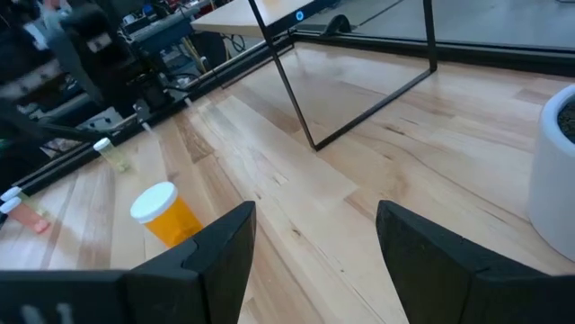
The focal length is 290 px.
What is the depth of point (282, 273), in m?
0.24
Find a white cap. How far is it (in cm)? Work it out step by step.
Location: (156, 199)
Endpoints: (135, 218), (173, 184)
Apparent size = √((173 − 135)² + (218 − 184)²) = 51 px
Actual size ≈ 4.3 cm
Depth = focal length × actual size / apparent size = 290 × 4.3 / 51 = 24.5 cm
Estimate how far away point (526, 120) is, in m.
0.26
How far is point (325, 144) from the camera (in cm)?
34.9
